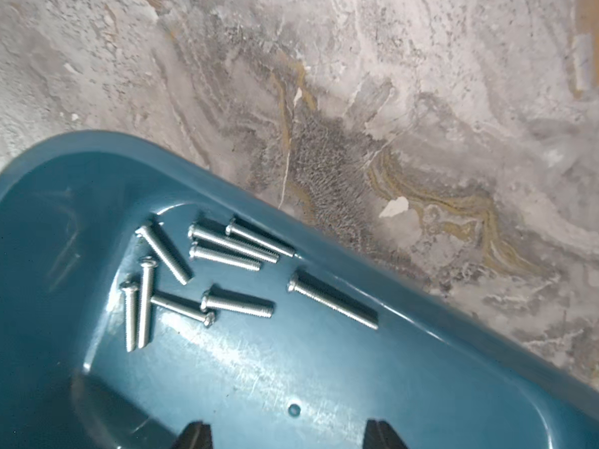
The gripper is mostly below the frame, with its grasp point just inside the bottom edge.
how far forward must the claw go to be level with the tray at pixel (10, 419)
[1] 17 mm
[2] 36 mm
Answer:
2
Going 55 mm along the direction the fingers point: short of the screws still?
[1] No
[2] Yes
Answer:
2
Tell me if the tool tip is pointed at the screws with no more than 12 mm of miss.
[1] No
[2] Yes
Answer:
1
Quick one: lateral offset from the jaws to the tray?
[1] left 122 mm
[2] right 122 mm
Answer:
1
